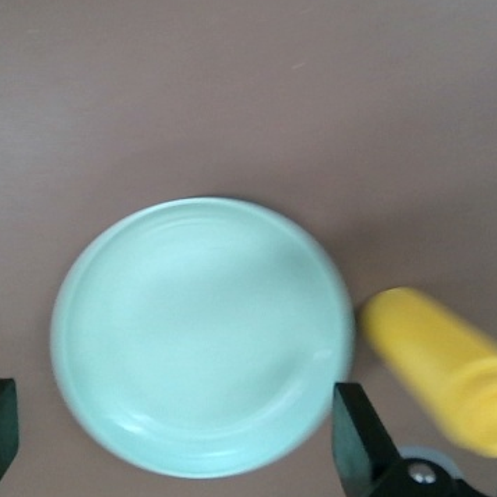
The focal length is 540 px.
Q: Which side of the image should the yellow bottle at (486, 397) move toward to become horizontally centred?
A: left
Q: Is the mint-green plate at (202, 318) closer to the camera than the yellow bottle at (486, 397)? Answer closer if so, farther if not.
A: farther
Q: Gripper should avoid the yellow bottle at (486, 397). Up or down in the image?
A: up
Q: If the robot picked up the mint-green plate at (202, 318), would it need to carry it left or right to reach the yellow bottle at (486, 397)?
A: right
